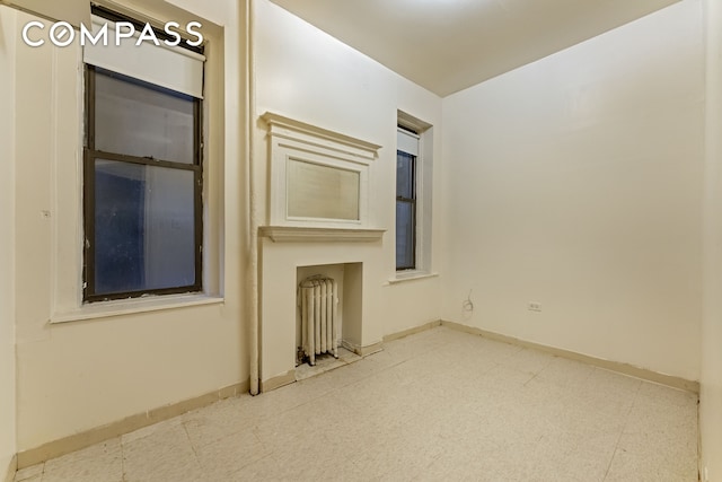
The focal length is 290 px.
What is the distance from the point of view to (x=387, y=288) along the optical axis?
3.39m

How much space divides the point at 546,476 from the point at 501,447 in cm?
25

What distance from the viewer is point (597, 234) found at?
2812 mm

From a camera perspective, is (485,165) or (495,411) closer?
(495,411)

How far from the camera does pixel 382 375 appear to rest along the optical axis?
261cm

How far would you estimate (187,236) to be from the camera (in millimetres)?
2266

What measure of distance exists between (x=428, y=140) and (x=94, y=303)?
3.84 m

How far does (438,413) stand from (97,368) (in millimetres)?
2167

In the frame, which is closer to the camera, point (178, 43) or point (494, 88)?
point (178, 43)

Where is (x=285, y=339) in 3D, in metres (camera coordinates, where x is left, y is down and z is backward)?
(0.63, 0.82, -2.44)

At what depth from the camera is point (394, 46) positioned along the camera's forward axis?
116 inches

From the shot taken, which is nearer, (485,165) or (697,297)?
(697,297)

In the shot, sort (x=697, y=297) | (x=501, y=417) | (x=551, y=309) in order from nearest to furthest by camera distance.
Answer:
(x=501, y=417), (x=697, y=297), (x=551, y=309)

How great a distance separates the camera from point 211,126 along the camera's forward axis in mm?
2283

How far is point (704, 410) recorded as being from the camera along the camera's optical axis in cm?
158

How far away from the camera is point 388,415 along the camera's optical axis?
6.58 ft

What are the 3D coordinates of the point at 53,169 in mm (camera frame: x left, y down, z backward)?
(1744, -403, -1652)

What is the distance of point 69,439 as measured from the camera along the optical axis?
164 cm

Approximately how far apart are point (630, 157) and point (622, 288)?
3.92 ft

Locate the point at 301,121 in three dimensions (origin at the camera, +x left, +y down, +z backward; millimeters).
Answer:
(510, -1030, -2508)

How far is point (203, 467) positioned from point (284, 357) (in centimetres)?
94

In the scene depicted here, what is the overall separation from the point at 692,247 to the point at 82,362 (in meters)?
4.41

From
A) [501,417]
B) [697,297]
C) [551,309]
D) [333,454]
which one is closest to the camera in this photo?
[333,454]
